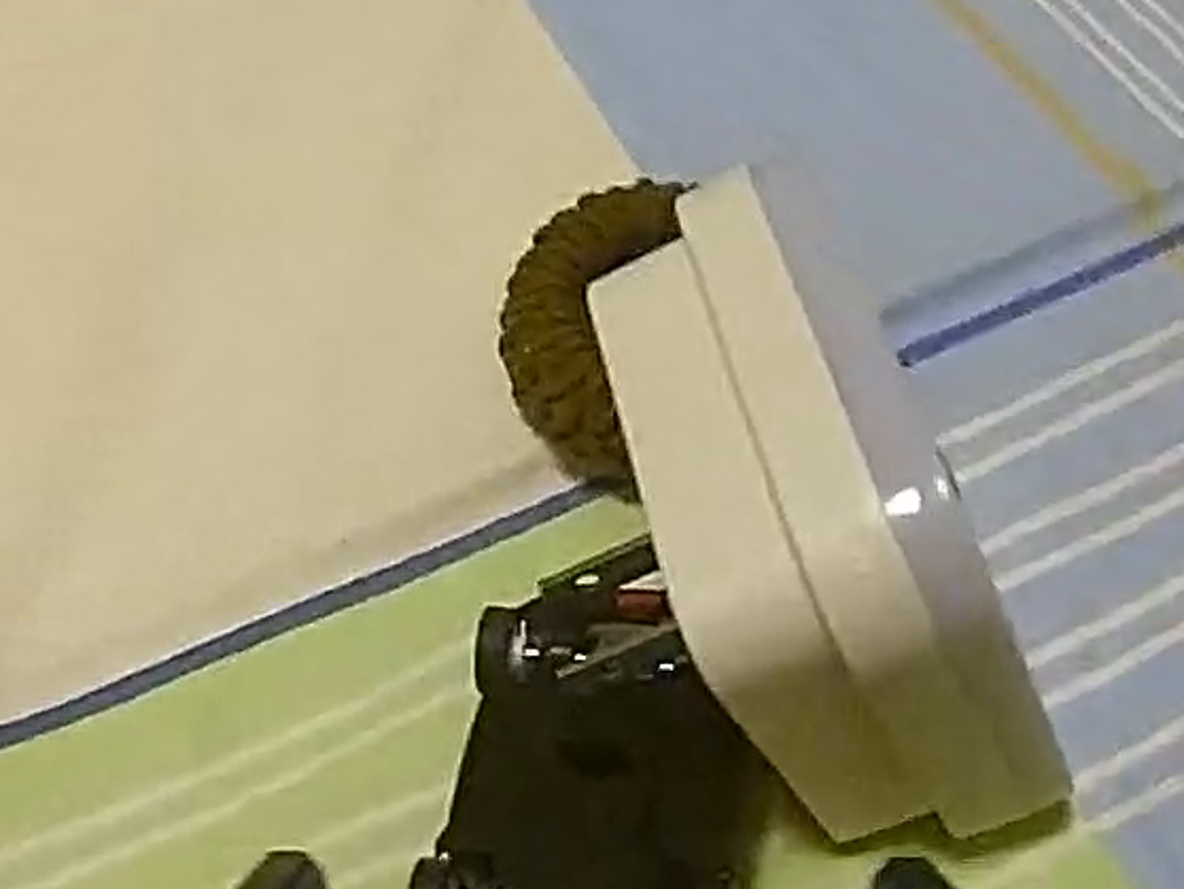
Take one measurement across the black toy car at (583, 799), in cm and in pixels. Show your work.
True span ≈ 3.1 cm
Endpoints: (460, 766), (743, 843)
Span in the image = sqrt((743 - 460)^2 + (843 - 766)^2) = 293 px
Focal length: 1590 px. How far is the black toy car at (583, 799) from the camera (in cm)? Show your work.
Depth = focal length * true span / span in the image = 1590 * 3.1 / 293 = 16.8 cm
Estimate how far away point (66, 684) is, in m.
0.200
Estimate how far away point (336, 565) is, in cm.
20.9
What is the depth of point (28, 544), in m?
0.213
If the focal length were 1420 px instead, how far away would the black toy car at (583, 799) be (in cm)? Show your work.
Depth = focal length * true span / span in the image = 1420 * 3.1 / 293 = 15.0 cm
